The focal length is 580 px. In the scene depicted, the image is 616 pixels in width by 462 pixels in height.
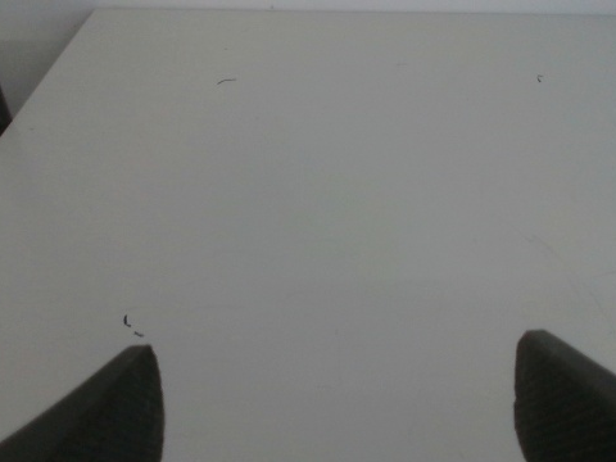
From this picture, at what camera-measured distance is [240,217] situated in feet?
1.108

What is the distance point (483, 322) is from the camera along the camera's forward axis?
277 mm

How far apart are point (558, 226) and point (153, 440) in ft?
0.924

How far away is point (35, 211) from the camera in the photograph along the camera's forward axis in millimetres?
342

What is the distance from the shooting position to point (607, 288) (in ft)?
0.962

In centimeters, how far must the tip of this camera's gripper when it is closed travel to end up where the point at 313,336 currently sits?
15.3

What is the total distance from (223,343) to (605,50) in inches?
17.45

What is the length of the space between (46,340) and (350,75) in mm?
312

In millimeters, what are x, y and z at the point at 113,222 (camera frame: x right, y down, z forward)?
(-110, -5, 334)

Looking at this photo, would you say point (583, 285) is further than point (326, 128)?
No

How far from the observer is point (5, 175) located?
37.0cm

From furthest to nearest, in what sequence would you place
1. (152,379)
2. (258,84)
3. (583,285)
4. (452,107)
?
(258,84), (452,107), (583,285), (152,379)

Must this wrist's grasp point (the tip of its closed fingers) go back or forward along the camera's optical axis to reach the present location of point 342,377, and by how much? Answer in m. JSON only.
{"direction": "forward", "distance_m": 0.134}

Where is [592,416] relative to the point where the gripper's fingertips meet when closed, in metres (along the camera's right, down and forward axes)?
(0.036, -0.003, -0.031)

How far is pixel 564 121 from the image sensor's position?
0.418 meters

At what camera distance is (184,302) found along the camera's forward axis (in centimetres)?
28.8

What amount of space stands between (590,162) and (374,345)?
21.5 cm

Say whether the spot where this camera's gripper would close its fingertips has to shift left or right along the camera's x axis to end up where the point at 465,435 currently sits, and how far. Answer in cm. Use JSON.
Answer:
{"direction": "right", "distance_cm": 5.6}

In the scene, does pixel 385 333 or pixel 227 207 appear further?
pixel 227 207

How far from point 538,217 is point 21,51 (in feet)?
1.775

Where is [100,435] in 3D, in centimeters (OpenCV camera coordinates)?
(-3.2, 3.2, 9.1)

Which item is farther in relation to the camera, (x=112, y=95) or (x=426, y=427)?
(x=112, y=95)

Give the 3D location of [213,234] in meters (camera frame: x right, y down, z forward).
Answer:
(-0.053, 0.002, 0.327)

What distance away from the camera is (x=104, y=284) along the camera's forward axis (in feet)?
0.976

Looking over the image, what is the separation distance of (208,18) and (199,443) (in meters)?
0.446

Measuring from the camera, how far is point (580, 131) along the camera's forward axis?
1.337 feet

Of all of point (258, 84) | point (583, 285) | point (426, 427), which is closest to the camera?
point (426, 427)
